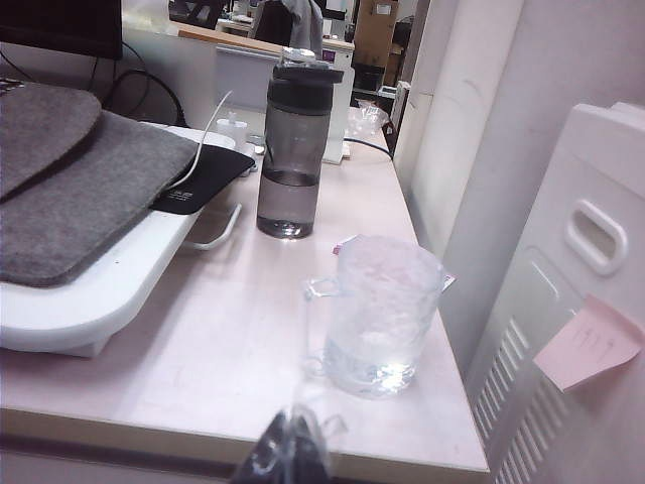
Input: does the plastic mug at <378, 314> exceed 70 cm in distance from the camera
Output: No.
Input: Tell me whether point <486, 57> is closer to the camera than point <82, 194>.
Output: No.
Input: How far is the dark grey bottle at <292, 150> from me, looking through this camera?
Output: 48.0 cm or so.
